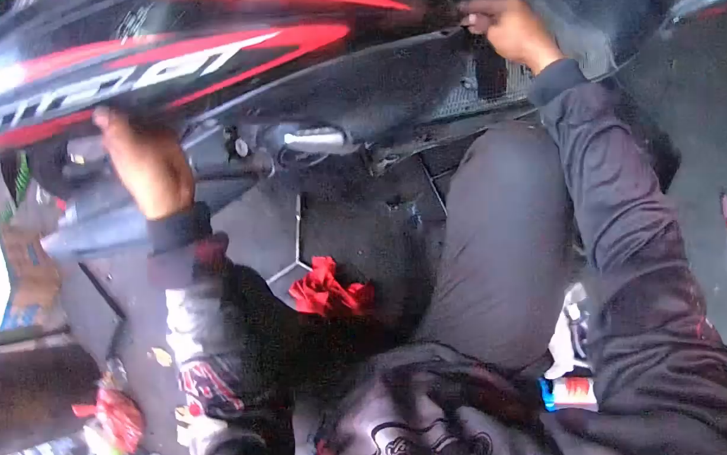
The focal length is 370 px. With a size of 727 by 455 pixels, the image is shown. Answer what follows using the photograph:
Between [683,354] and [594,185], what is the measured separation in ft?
0.624

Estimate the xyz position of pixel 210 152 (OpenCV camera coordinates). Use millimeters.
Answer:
(-245, -115, 532)

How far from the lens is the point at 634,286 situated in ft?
0.780

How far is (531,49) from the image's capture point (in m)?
0.345

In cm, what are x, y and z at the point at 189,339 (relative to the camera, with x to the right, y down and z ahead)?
(-18.2, 11.3, 33.1)

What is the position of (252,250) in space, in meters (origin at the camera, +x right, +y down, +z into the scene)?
(-0.253, 0.051, 0.797)

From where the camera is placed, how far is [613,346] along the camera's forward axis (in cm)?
22.7

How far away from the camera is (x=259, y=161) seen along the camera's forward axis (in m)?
0.594

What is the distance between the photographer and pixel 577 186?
322 millimetres

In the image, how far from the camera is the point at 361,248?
31.12 inches

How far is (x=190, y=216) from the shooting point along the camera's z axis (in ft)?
1.113

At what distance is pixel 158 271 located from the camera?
0.330m

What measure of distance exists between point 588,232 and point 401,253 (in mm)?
497

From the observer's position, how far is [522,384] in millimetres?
401
